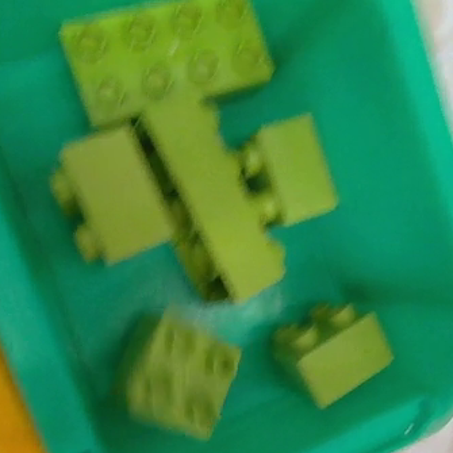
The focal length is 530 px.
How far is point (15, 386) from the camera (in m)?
0.11
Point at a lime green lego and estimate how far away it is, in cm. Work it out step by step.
Position in the image: (200, 43)
Edge pixels: (75, 76), (259, 28)
Size in pixels = √((259 − 75)² + (76 − 28)²) = 190 px
True size ≈ 6.3 cm
Distance = focal length × true size / size in pixels = 530 × 6.3 / 190 = 17.6 cm
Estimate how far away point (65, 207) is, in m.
0.14
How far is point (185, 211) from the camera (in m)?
0.17
